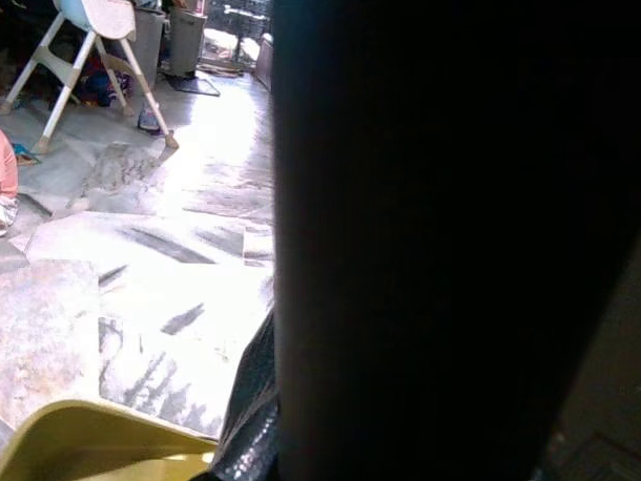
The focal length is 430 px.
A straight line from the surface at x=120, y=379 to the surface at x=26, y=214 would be 75.2 cm long.
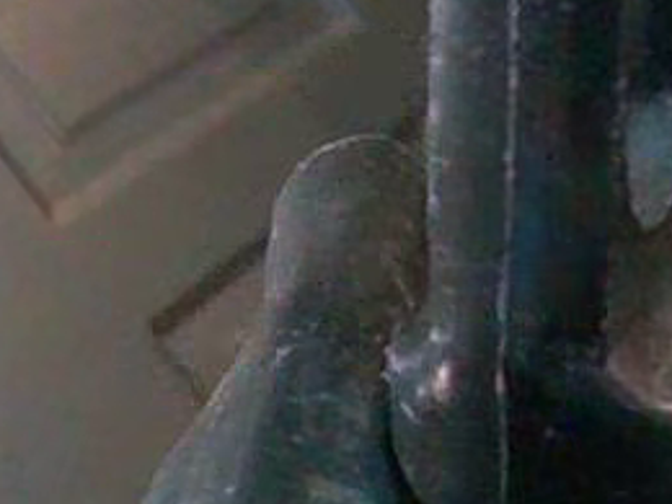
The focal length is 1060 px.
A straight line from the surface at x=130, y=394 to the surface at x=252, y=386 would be 50.6 cm long.
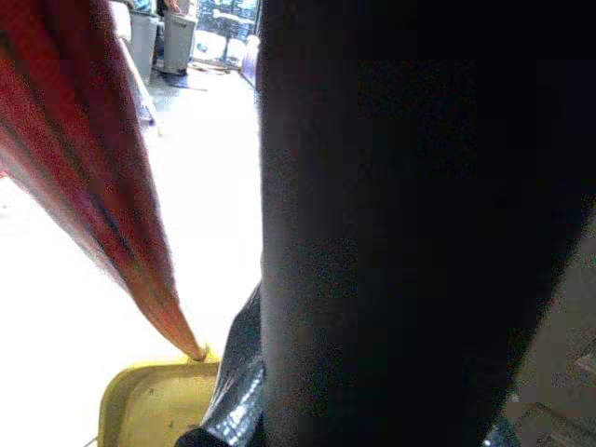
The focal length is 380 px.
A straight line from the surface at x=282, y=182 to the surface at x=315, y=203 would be 0.7 cm long.
